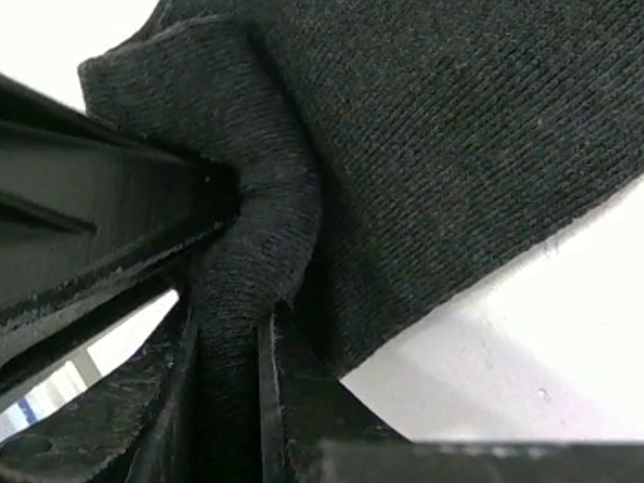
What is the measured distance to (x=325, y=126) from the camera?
0.416 feet

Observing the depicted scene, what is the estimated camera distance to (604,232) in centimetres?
11.7

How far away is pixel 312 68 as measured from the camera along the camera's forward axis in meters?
0.124

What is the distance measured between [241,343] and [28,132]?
5.5cm

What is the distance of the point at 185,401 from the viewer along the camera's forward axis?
0.290 feet

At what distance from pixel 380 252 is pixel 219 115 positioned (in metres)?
0.039

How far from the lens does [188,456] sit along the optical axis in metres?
0.081

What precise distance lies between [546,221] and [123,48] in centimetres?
8.2

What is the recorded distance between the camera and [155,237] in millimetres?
126

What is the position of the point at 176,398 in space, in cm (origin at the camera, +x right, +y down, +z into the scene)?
(-1.8, 2.0, 8.9)

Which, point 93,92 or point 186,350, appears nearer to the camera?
point 186,350

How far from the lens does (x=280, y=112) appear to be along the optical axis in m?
0.130

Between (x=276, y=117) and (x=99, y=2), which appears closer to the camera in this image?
(x=276, y=117)

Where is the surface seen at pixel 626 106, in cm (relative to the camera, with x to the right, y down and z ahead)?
(4.1, -1.8, 10.0)

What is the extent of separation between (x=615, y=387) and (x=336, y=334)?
0.050 metres

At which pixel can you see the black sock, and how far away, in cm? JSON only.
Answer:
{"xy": [517, 22], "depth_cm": 10.2}

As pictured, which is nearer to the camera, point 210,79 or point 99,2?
point 210,79

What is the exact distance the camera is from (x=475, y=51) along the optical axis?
10.7cm
